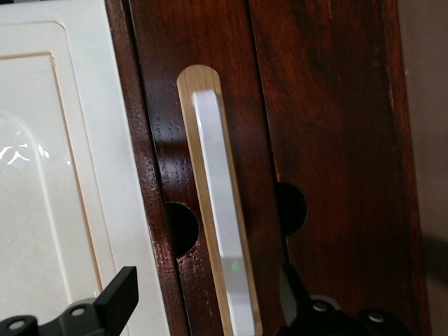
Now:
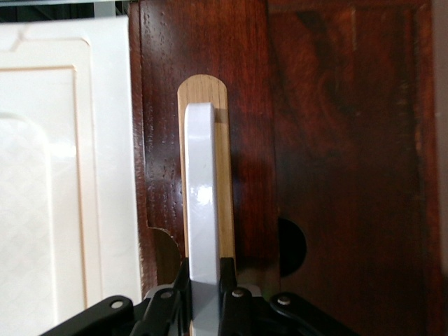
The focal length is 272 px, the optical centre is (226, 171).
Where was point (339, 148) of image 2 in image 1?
[326, 111]
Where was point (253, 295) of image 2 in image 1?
on the gripper
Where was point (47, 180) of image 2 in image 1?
[39, 177]
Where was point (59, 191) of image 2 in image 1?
[55, 187]
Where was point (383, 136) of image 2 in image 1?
[362, 96]
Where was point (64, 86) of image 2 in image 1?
[43, 75]
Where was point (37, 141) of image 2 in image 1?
[21, 137]
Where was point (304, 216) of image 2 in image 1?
[301, 177]
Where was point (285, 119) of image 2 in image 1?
[276, 89]
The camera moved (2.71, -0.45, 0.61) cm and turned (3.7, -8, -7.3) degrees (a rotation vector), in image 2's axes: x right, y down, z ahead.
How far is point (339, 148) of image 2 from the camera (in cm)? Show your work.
Same point in image 1: (326, 111)
Lens distortion: small
Corrected for the turn = (326, 111) rotated by (-3.7, 8, 7.3) degrees = (377, 142)
Shift in x = 377 - 339 = 38 px
Pixels from centre = 377 - 226 = 151 px
Depth = (focal length × move right - pixels from centre × move ahead) / shift = (272 × 2.71 - 151 × 0.61) / 38 = (737.12 - 92.11) / 38 = 645.01 / 38 = 17.0 cm
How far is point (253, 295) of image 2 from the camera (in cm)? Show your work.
Same point in image 1: it moves with the camera, so can't triangulate
Depth ≈ 12.6 cm
